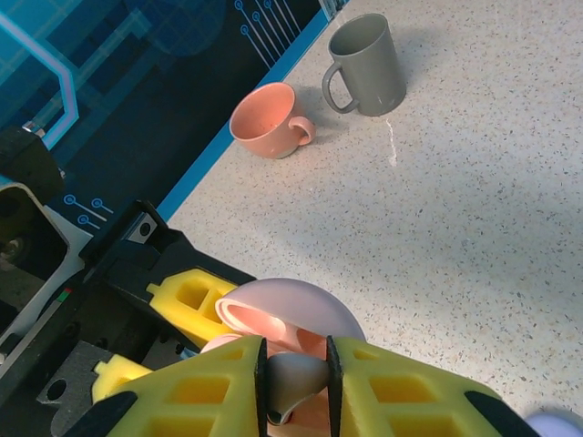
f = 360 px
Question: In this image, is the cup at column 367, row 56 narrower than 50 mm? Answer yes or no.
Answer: No

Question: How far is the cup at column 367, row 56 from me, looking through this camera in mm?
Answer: Looks like 447 mm.

